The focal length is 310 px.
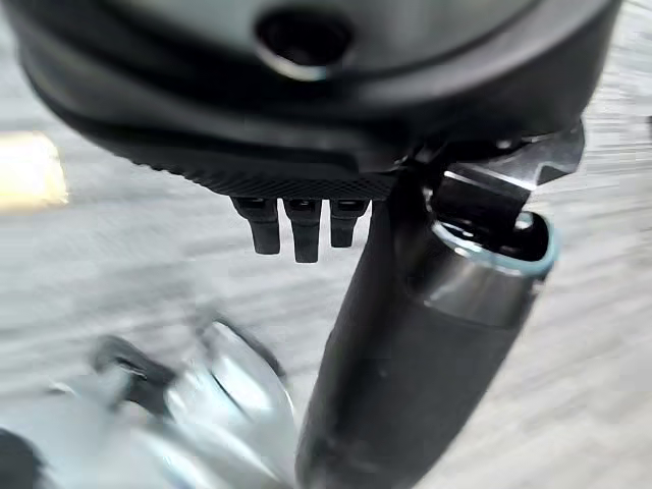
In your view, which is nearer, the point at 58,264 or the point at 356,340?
the point at 356,340

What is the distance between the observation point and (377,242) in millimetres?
69

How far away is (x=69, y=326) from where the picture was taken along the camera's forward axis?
0.548 meters

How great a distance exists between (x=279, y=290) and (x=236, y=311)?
9.5 cm

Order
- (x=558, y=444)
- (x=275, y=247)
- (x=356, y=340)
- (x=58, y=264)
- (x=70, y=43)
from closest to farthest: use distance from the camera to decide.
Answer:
1. (x=70, y=43)
2. (x=356, y=340)
3. (x=275, y=247)
4. (x=58, y=264)
5. (x=558, y=444)

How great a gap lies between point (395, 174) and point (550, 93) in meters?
0.031

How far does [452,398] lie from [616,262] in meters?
1.418

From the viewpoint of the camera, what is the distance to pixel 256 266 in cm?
64.8

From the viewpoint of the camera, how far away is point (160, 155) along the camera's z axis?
6.6 centimetres

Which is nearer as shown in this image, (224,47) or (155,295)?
(224,47)

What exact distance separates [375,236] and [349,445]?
5.4 cm

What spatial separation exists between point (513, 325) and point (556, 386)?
120.3 cm

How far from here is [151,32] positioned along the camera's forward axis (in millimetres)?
43

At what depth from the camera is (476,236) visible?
0.198ft

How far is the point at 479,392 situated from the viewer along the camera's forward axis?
0.227ft

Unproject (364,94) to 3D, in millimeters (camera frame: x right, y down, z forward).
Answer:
(4, -27, 51)

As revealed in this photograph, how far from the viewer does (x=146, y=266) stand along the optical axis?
1.916 feet

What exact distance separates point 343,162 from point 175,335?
2.089ft

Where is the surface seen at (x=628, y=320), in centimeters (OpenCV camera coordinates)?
(104.7, 23.2, 111.8)

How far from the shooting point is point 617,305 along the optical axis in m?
1.100

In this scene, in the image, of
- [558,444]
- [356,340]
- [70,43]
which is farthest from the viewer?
[558,444]

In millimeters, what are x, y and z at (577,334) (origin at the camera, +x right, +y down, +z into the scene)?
(784, 259, 1023)
